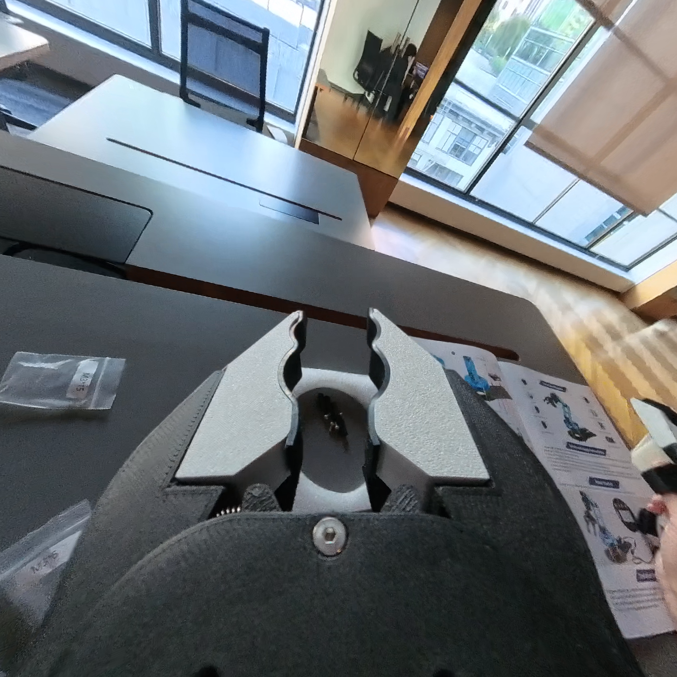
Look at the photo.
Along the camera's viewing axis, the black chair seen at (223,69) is 1.603 m out.
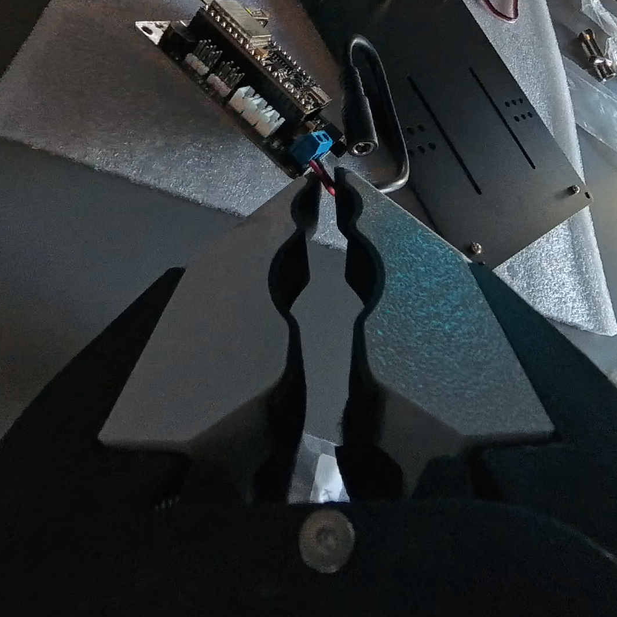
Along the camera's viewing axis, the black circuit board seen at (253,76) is 0.145 m out.
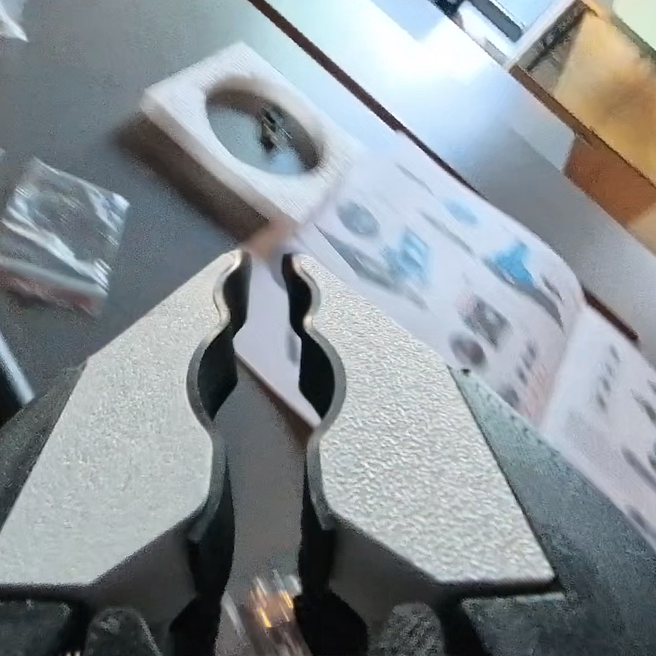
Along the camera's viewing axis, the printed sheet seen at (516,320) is 0.406 m out.
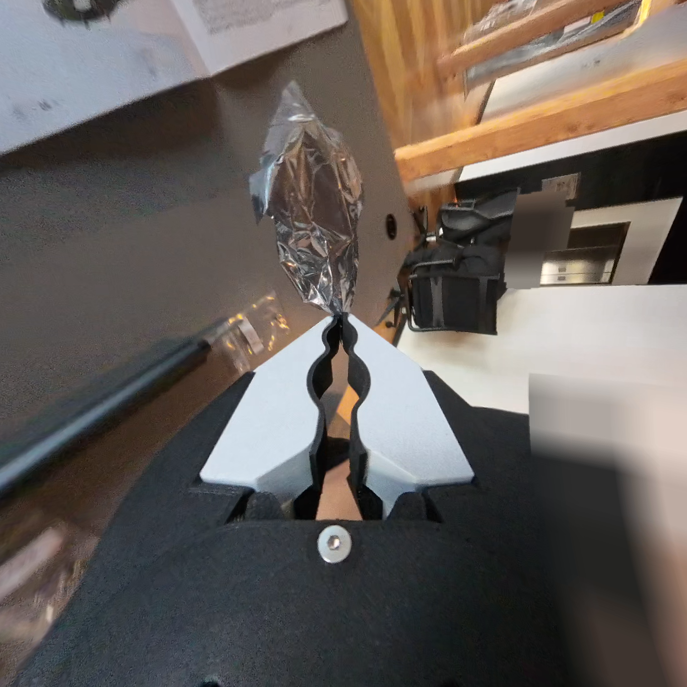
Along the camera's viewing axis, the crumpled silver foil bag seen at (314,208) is 0.121 m out.
